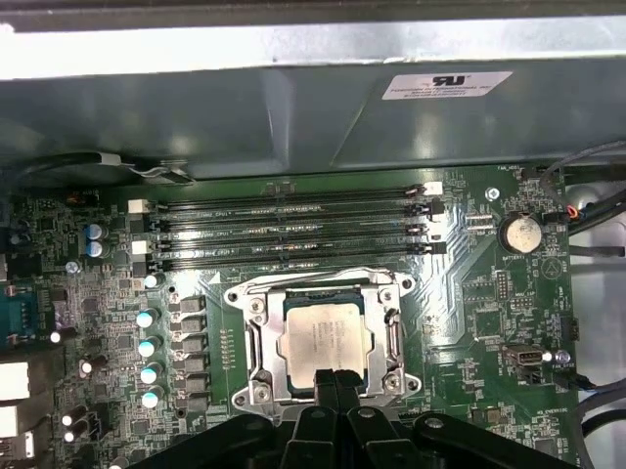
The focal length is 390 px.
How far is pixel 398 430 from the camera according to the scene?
105mm

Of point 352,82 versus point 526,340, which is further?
point 526,340

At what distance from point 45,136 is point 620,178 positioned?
11.82 inches

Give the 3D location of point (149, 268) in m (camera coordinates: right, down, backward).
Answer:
(-0.079, 0.014, -0.189)

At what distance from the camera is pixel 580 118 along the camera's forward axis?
0.452 feet

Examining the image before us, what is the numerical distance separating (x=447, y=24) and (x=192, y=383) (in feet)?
0.636

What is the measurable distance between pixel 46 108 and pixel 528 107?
147 mm

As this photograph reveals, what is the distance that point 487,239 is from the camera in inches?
8.49

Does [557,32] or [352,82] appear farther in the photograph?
[352,82]

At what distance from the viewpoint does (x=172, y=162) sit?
184 mm

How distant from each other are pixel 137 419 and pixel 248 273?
9.8 cm

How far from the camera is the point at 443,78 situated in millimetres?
98

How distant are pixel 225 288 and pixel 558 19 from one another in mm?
179

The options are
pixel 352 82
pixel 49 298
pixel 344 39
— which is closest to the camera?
pixel 344 39

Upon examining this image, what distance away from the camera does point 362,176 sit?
8.28 inches

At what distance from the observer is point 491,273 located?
0.708ft

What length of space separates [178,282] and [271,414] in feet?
0.280

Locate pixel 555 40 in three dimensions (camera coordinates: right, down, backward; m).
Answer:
(0.040, -0.033, -0.063)

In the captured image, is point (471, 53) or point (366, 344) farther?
point (366, 344)

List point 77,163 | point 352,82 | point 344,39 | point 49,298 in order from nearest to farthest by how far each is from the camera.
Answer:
1. point 344,39
2. point 352,82
3. point 77,163
4. point 49,298

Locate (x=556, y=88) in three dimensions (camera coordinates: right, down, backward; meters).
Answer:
(0.070, -0.043, -0.109)

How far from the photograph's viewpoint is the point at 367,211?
0.210 metres

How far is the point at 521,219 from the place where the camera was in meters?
0.211
